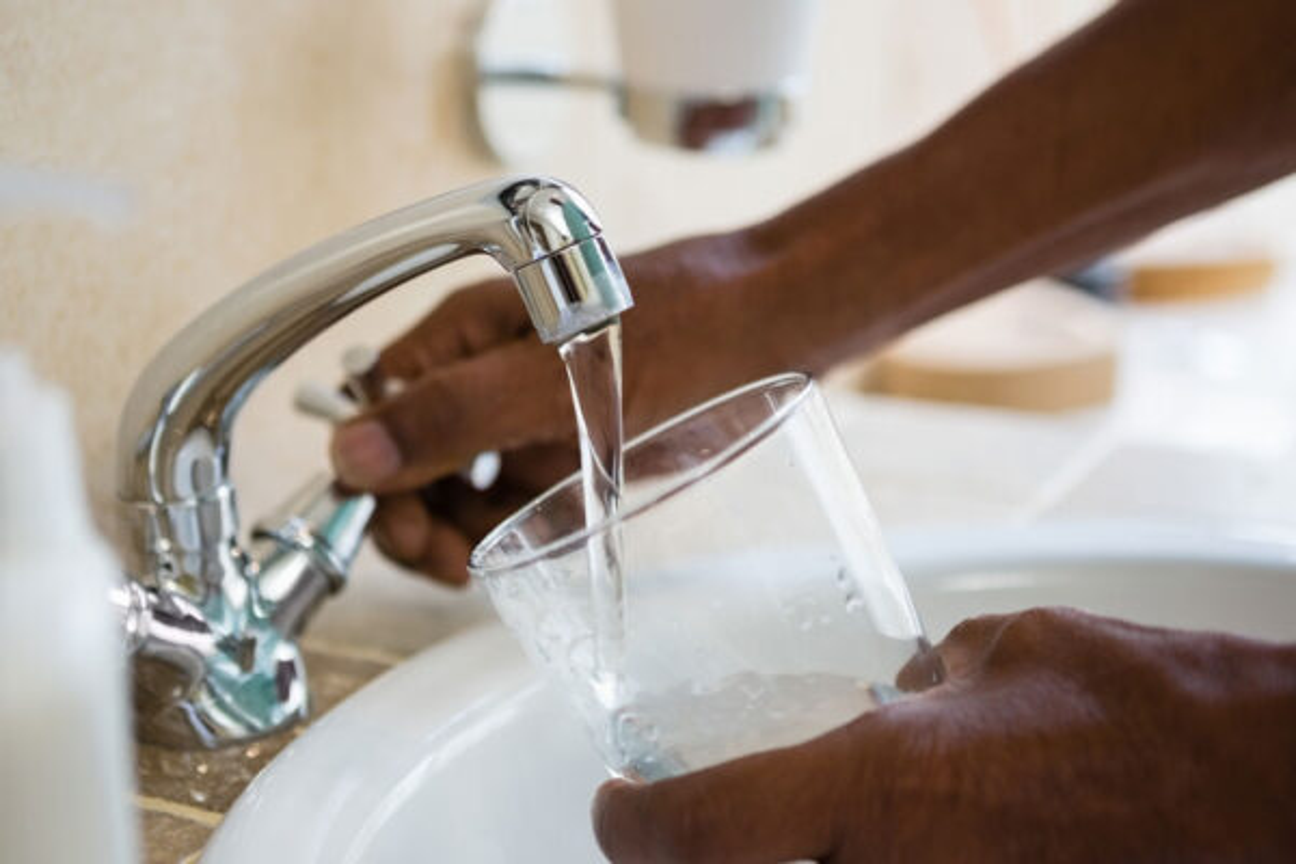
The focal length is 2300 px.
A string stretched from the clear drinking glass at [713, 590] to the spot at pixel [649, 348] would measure 14.6 centimetres.
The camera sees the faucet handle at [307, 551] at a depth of 60.7 centimetres.
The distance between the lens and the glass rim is 48.2 centimetres.
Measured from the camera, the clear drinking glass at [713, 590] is 50.2 centimetres away.
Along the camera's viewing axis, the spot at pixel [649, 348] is 63.5 centimetres out.
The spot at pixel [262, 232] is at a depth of 68.6 centimetres.
